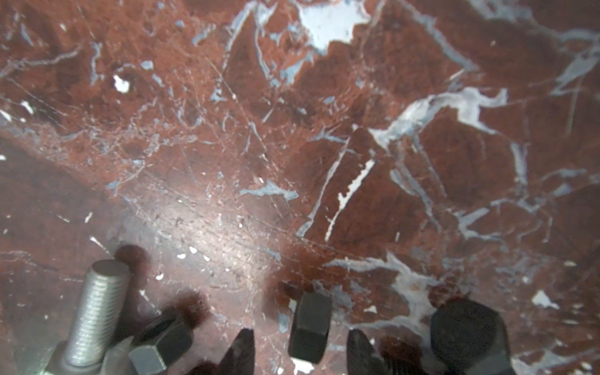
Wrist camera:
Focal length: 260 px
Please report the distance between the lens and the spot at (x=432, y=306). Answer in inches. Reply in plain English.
The depth of the spot at (x=432, y=306) is 3.9 in.
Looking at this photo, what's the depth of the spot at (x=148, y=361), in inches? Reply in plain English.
As far as I can tell, the spot at (x=148, y=361) is 3.7 in from the camera.
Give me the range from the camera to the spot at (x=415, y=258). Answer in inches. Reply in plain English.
In this image, the depth of the spot at (x=415, y=258) is roughly 3.8 in.
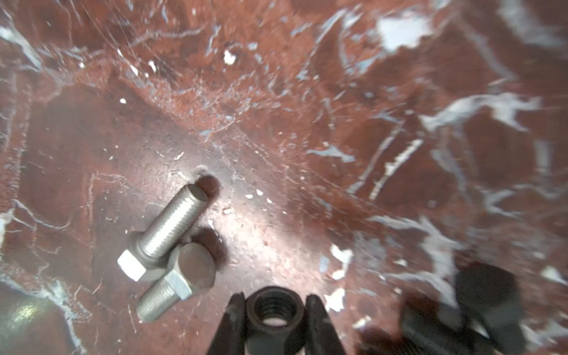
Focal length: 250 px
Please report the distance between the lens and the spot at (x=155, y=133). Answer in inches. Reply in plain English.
The depth of the spot at (x=155, y=133) is 5.3 in.
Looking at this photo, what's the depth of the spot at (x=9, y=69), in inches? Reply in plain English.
As far as I can tell, the spot at (x=9, y=69) is 5.5 in from the camera.
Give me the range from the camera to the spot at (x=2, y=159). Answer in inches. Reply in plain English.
In this image, the depth of the spot at (x=2, y=159) is roughly 6.1 in.
